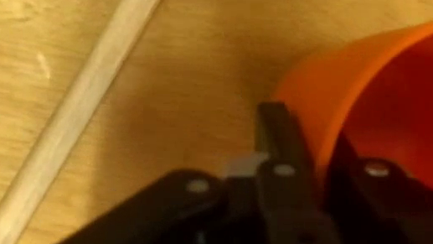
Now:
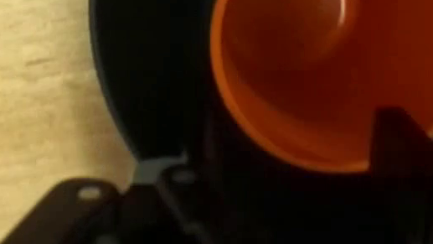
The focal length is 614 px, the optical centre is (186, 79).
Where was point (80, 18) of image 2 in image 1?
out of view
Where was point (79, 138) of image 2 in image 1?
out of view
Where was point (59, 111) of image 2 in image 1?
out of view
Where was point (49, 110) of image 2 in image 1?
out of view
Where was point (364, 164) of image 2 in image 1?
moved
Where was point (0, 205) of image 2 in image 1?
out of view
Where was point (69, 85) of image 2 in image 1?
out of view
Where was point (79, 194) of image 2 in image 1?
on the gripper
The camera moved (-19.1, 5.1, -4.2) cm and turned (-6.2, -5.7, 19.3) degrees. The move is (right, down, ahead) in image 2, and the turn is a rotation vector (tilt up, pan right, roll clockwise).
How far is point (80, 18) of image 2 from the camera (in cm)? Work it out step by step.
Match in image 1: out of view, so can't triangulate
Estimated depth ≈ 26.1 cm
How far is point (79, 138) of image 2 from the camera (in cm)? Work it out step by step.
Match in image 1: out of view, so can't triangulate
Estimated depth ≈ 26.8 cm
